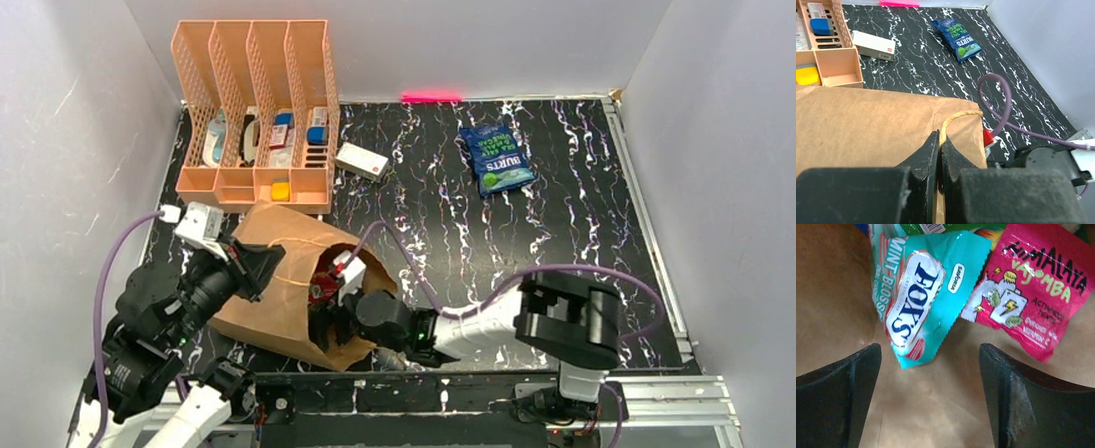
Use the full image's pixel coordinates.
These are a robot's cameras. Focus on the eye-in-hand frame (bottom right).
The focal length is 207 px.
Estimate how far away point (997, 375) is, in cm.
10.8
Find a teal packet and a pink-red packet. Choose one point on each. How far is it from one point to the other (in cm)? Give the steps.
Teal packet: pixel (920, 296), depth ≈ 17.0 cm
Pink-red packet: pixel (1030, 296), depth ≈ 16.5 cm
Offset in the image plane ≈ 8.8 cm
Depth offset = 17.0 − 16.5 = 0.5 cm
Straight-line distance = √(offset in the image plane² + depth offset²) = √(8.8² + 0.5²) = 8.8 cm
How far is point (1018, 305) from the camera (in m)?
0.167
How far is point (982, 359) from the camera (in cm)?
13.9
